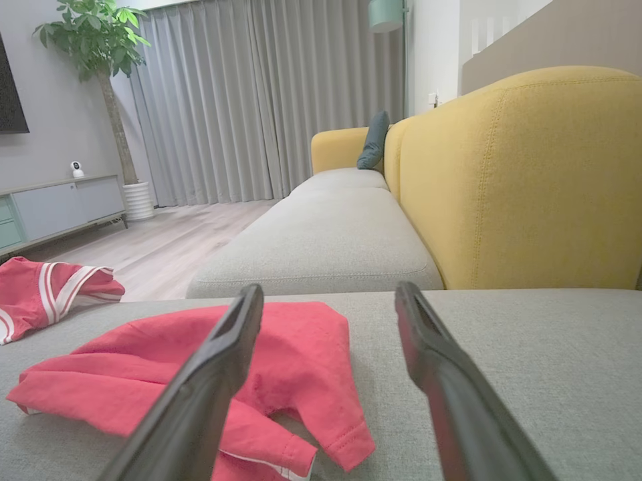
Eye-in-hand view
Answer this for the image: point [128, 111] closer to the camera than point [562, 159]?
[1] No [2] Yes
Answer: 1
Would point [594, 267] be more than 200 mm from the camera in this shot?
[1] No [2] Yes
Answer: 2
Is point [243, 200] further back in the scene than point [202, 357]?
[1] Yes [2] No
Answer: 1
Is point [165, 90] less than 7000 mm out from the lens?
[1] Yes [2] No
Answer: 1
